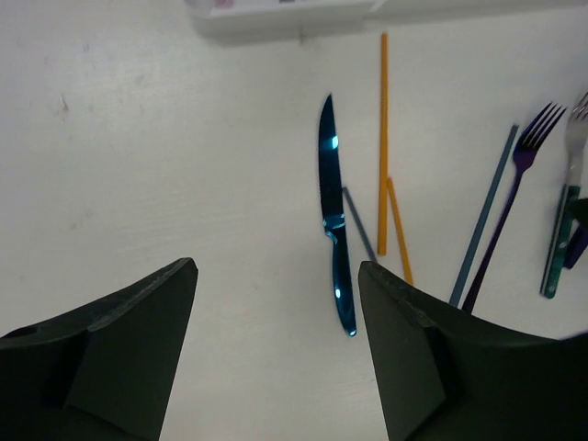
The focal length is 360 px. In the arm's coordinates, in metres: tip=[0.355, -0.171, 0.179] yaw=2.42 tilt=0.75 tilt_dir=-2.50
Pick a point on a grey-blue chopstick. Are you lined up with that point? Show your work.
Grey-blue chopstick: at (462, 277)
Where the gripper would land if lowered straight down: (248, 218)
Offset right in the picture ≈ 0.204 m
Offset up in the picture ≈ -0.063 m
Picture right, in the arm's axes = (cos(yaw), sin(yaw)) = (cos(2.42), sin(2.42)) = (-0.751, 0.661)
Picture up, in the arm's axes = (-sin(yaw), cos(yaw)) = (-0.661, -0.751)
Move = offset right × picture right + offset up × picture up = 0.204 × (-0.751, 0.661) + (-0.063) × (-0.661, -0.751) = (-0.112, 0.182) m
New position = tip + move = (0.355, -0.171) + (-0.112, 0.182) = (0.243, 0.011) m
Distance to move = √((-0.112)² + 0.182²) = 0.214 m
Lined up (within 0.02 m)? 0.214 ≥ 0.02, so no
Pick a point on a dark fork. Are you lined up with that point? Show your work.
Dark fork: at (536, 133)
Where the gripper would land if lowered straight down: (248, 218)
Offset right in the picture ≈ 0.263 m
Offset up in the picture ≈ 0.074 m
Picture right, in the arm's axes = (cos(yaw), sin(yaw)) = (cos(2.42), sin(2.42)) = (-0.751, 0.661)
Picture up, in the arm's axes = (-sin(yaw), cos(yaw)) = (-0.661, -0.751)
Move = offset right × picture right + offset up × picture up = 0.263 × (-0.751, 0.661) + 0.074 × (-0.661, -0.751) = (-0.246, 0.118) m
New position = tip + move = (0.355, -0.171) + (-0.246, 0.118) = (0.109, -0.053) m
Distance to move = √((-0.246)² + 0.118²) = 0.273 m
Lined up (within 0.02 m)? 0.273 ≥ 0.02, so no
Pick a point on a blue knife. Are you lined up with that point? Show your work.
Blue knife: at (329, 174)
Where the gripper would land if lowered straight down: (248, 218)
Offset right in the picture ≈ 0.069 m
Offset up in the picture ≈ 0.037 m
Picture right, in the arm's axes = (cos(yaw), sin(yaw)) = (cos(2.42), sin(2.42)) = (-0.751, 0.661)
Picture up, in the arm's axes = (-sin(yaw), cos(yaw)) = (-0.661, -0.751)
Move = offset right × picture right + offset up × picture up = 0.069 × (-0.751, 0.661) + 0.037 × (-0.661, -0.751) = (-0.076, 0.018) m
New position = tip + move = (0.355, -0.171) + (-0.076, 0.018) = (0.279, -0.153) m
Distance to move = √((-0.076)² + 0.018²) = 0.078 m
Lined up (within 0.02 m)? 0.078 ≥ 0.02, so no
